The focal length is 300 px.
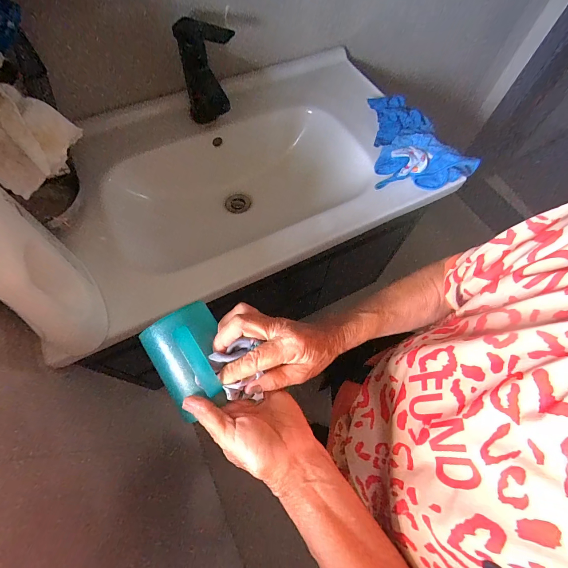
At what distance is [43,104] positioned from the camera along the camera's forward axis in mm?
360

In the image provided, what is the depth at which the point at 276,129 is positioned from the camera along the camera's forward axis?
690mm

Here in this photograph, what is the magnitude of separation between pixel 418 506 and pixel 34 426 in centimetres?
47.6

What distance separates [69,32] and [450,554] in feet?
2.747

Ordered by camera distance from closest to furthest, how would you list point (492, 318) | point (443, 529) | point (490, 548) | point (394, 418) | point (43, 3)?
point (490, 548) → point (443, 529) → point (492, 318) → point (394, 418) → point (43, 3)

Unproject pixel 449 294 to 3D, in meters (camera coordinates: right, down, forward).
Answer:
(0.184, 0.012, 0.342)

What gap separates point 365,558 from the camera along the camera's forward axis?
0.238 metres

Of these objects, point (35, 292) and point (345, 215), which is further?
point (345, 215)

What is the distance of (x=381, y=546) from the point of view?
0.253 metres

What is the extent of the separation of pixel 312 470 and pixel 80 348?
0.360 meters

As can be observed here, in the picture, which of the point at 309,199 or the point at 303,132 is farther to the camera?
the point at 309,199

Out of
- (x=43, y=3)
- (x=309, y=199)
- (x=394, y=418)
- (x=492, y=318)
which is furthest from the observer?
(x=309, y=199)

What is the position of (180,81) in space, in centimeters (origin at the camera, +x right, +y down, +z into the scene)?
(-20.2, -39.6, 58.6)

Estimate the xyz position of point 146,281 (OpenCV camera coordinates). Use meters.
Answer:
(-0.227, -0.005, 0.499)

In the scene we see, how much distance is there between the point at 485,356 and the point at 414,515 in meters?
0.142

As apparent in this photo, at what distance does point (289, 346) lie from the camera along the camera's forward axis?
0.913ft

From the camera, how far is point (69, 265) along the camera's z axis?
0.402 metres

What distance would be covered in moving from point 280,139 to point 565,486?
0.714 meters

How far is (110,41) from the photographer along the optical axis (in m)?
0.522

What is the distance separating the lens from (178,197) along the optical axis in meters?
0.669

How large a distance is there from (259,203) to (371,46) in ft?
1.639

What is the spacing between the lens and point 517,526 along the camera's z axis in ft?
0.603

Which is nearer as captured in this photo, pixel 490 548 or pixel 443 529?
pixel 490 548
